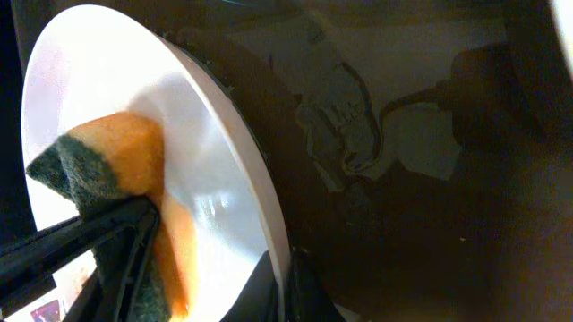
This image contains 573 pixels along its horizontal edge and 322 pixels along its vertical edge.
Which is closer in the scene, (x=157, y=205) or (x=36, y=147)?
(x=157, y=205)

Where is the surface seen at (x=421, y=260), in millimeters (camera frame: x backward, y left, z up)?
(-79, -38, -28)

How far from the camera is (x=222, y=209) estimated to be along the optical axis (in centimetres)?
11.4

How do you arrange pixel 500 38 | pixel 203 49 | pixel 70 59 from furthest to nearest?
pixel 70 59
pixel 203 49
pixel 500 38

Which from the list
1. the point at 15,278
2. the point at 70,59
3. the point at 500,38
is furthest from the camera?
the point at 70,59

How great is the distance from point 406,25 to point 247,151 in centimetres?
5.9

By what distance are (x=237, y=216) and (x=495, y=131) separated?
84mm

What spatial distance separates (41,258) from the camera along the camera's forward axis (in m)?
0.091

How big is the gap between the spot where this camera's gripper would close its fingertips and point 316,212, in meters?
0.021

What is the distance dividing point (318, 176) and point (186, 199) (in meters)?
0.063

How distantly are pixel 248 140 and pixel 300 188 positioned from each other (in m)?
0.024

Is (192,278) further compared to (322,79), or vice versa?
(192,278)

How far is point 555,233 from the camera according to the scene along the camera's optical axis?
2.46 inches

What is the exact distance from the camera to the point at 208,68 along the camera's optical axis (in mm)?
112

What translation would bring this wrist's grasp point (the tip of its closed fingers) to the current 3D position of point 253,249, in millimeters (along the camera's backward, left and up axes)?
(-12, 11, 2)

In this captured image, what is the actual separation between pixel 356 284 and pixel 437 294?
23mm

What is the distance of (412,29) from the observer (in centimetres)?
7.1

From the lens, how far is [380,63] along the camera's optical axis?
77 mm

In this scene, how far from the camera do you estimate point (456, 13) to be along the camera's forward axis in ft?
0.215

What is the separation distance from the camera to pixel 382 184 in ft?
0.268

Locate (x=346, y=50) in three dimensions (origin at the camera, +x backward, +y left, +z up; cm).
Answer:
(-8.1, -1.8, 3.1)

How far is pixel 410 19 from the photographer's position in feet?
0.233

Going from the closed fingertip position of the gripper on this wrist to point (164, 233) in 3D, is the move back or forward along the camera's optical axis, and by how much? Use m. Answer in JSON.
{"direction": "forward", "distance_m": 0.037}

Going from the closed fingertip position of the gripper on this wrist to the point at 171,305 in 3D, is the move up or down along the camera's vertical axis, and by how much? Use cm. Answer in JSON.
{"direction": "down", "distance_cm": 3.0}

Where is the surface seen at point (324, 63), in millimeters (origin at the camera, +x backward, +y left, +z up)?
(-85, -12, 28)

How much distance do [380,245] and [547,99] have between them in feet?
0.172
